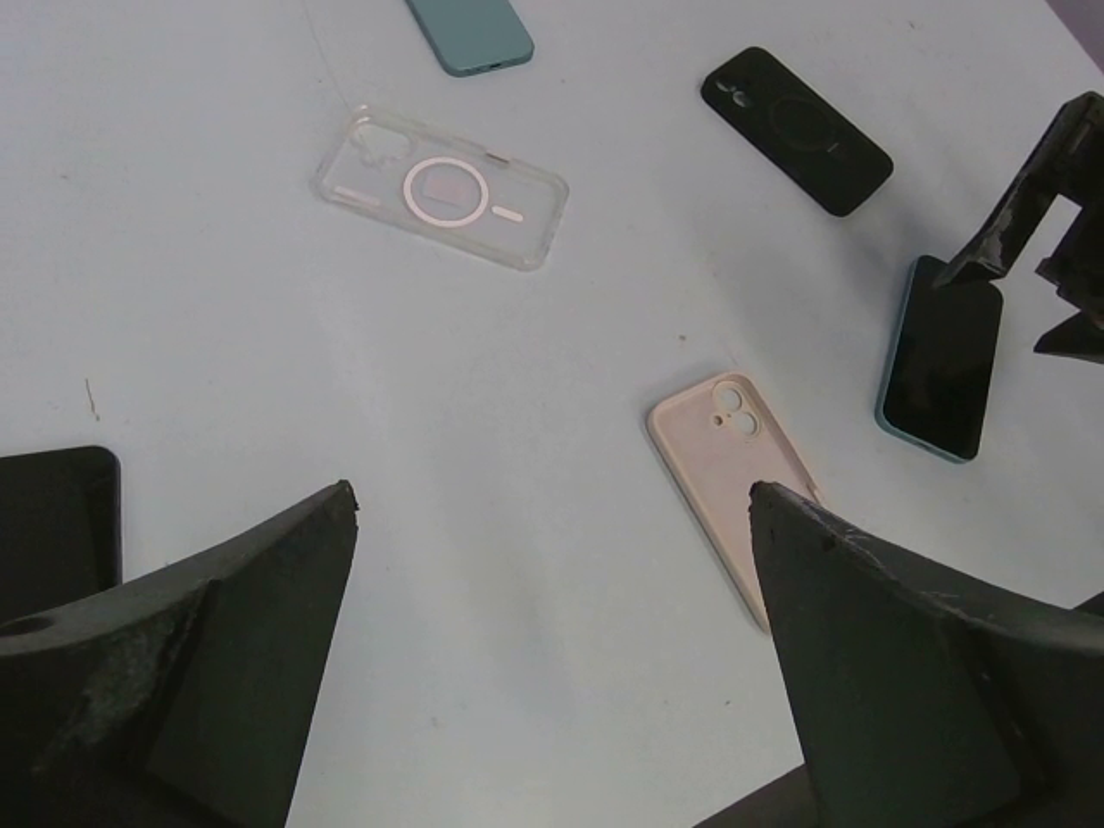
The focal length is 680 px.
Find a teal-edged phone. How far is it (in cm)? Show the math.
Position in the image: (476, 35)
Endpoints: (426, 38), (530, 38)
Span in pixels = 530 - 426 = 104 px
Real span ≈ 7.5 cm
Depth = focal length × real span / span in pixels = 680 × 7.5 / 104 = 49.0 cm
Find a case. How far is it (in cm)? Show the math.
Position in the image: (397, 171)
Endpoints: (334, 148), (556, 228)
Span in pixels = √((556 - 334)² + (228 - 148)²) = 236 px
Real span ≈ 15.3 cm
Depth = focal length × real span / span in pixels = 680 × 15.3 / 236 = 44.1 cm
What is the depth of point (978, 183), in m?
0.534
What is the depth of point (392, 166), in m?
0.439
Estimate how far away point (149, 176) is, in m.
0.405
